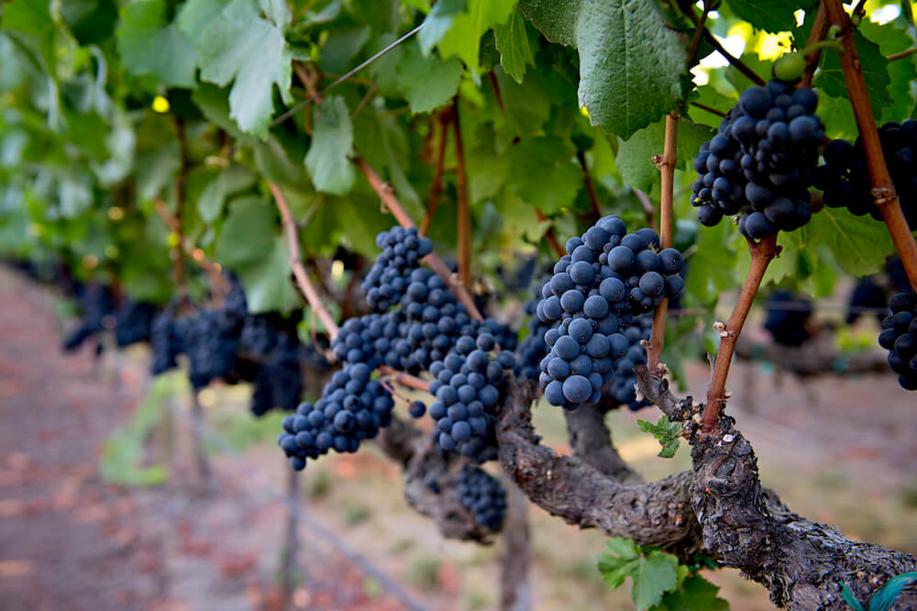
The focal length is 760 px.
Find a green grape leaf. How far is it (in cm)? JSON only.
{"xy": [332, 148], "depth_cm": 51.9}
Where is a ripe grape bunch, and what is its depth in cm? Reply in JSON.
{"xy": [601, 305], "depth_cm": 33.2}
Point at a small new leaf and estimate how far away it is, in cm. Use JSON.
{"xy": [639, 570], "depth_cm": 42.3}
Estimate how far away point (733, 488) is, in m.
0.341
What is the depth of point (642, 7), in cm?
32.3
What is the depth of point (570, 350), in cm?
33.1
